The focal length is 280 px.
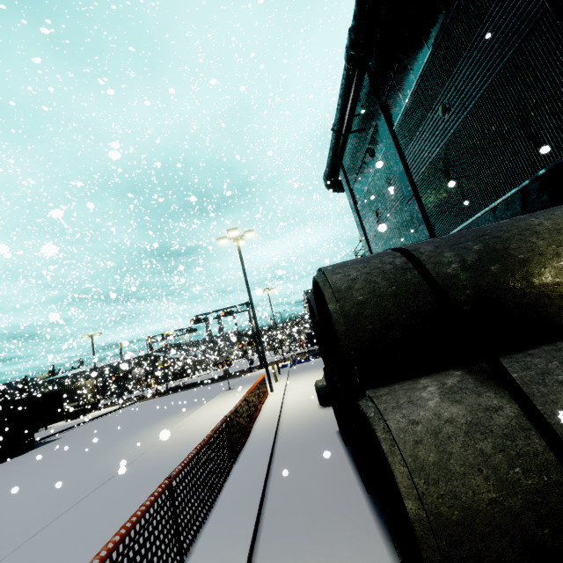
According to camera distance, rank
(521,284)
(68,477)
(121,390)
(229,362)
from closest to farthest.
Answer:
(521,284), (68,477), (229,362), (121,390)

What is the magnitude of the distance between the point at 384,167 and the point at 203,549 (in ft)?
53.9

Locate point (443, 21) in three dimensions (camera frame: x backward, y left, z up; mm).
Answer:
(-8828, -5090, 8152)

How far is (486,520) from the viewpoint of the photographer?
82.0 inches

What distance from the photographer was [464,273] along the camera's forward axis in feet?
11.6

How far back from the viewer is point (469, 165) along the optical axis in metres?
9.30

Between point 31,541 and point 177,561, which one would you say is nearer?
point 177,561

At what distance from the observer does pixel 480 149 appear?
28.5 feet

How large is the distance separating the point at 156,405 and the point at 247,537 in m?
28.1

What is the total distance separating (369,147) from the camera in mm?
16719

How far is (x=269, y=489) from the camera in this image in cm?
562

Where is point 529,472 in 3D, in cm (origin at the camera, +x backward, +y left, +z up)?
(-218, -192, -148)

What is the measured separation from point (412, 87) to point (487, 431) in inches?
524

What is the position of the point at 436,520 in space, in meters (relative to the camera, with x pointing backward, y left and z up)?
(-2.11, -1.16, -1.79)

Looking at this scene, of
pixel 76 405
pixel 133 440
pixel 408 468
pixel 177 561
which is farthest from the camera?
pixel 76 405

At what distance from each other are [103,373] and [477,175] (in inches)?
3261

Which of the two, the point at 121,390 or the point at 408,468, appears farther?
the point at 121,390

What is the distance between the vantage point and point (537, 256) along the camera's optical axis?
3533 millimetres

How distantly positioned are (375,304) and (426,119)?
10788 mm

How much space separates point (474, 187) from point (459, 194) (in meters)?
0.78

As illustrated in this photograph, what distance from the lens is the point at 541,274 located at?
136 inches

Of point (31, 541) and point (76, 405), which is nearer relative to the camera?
point (31, 541)

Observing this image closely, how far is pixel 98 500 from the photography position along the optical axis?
6.89 meters
